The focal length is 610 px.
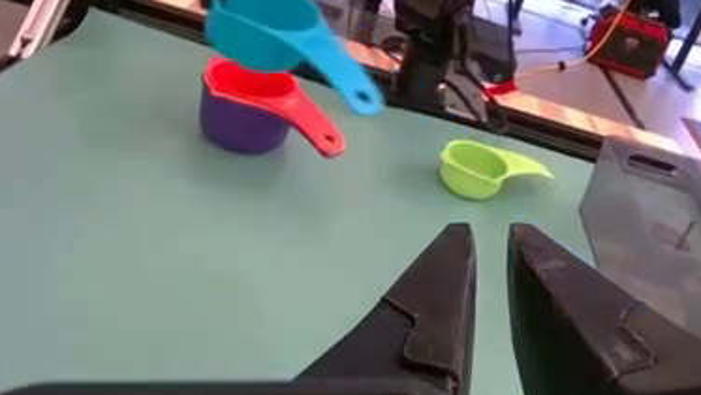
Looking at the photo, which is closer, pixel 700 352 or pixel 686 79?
pixel 700 352

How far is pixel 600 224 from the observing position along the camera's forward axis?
539 mm

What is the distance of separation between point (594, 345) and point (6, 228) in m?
0.427

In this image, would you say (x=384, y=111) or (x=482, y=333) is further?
(x=384, y=111)

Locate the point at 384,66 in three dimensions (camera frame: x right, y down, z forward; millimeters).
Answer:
(44, -164, 758)

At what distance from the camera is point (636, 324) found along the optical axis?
67 millimetres

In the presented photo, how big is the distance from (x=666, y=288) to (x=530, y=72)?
114.05 inches

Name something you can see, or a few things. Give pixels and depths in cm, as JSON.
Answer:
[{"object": "purple cup", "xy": [239, 121], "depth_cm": 52.0}]

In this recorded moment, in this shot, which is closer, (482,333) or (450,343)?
(450,343)

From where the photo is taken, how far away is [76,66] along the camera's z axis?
1.973ft

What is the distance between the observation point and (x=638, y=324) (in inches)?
2.65

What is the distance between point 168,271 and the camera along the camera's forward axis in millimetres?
418

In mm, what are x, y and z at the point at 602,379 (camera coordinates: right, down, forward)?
(28, 20, 66)

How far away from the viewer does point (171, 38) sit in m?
0.695

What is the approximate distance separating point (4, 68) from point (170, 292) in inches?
12.09

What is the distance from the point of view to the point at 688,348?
0.062 meters

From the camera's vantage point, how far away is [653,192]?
60.0 centimetres

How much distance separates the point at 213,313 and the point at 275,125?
191 millimetres
